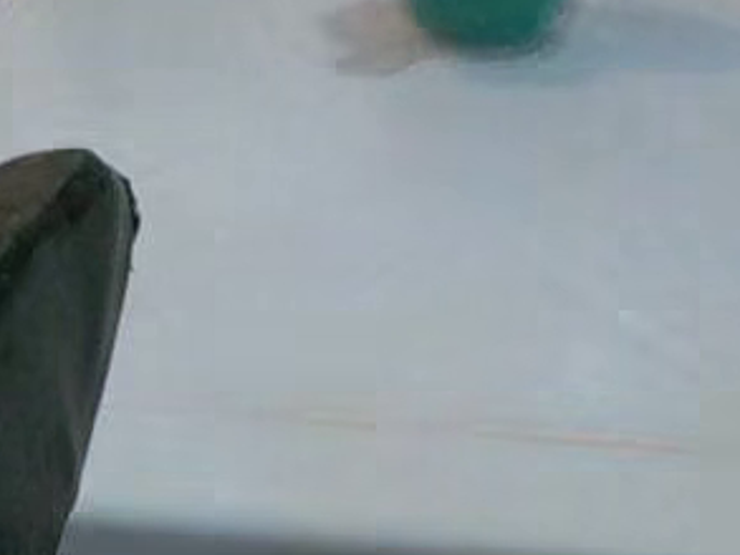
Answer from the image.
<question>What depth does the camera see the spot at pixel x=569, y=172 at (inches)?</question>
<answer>12.8 inches</answer>
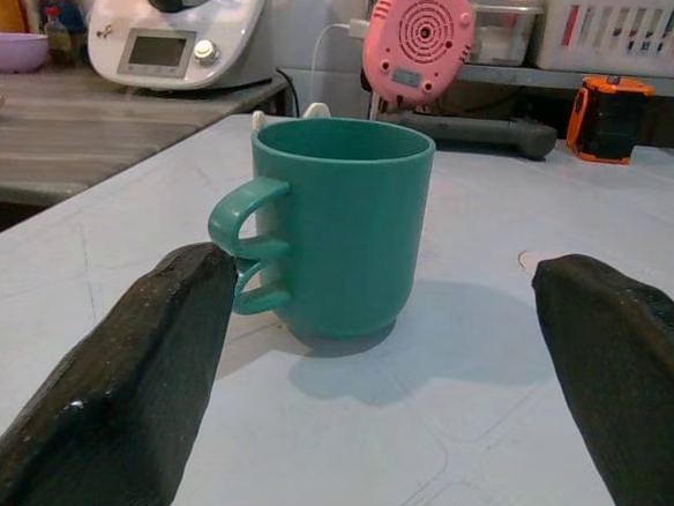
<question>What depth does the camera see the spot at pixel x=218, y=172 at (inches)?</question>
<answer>17.5 inches</answer>
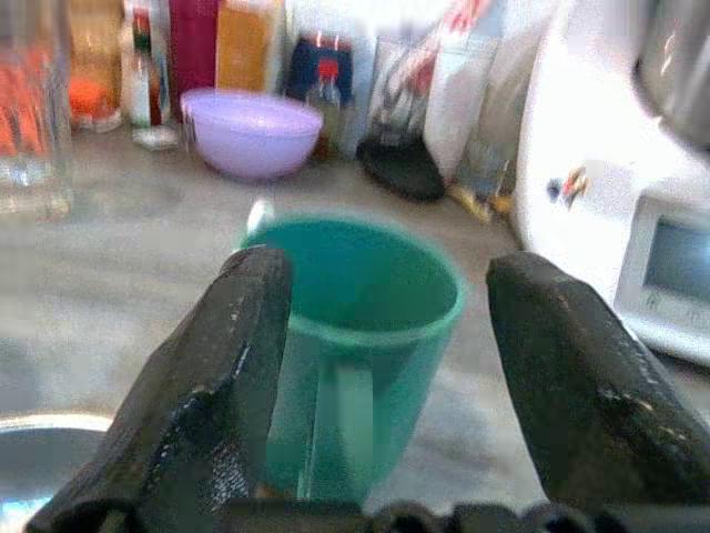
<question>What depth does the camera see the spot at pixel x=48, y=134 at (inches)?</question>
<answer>11.5 inches</answer>
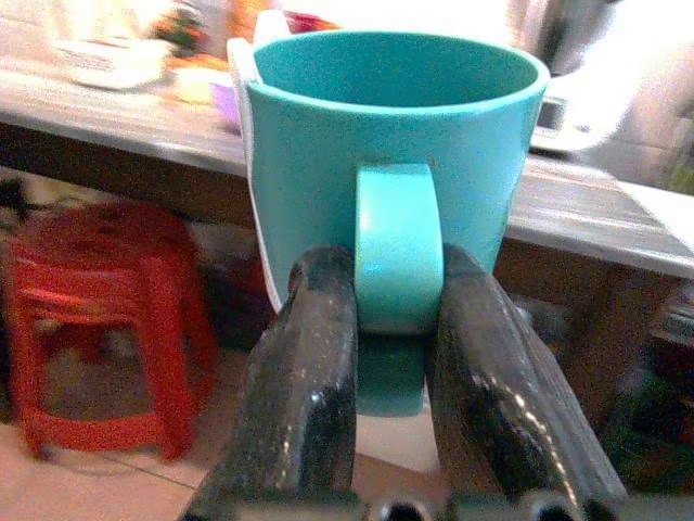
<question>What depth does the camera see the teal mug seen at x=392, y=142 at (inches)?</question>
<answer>3.2 inches</answer>
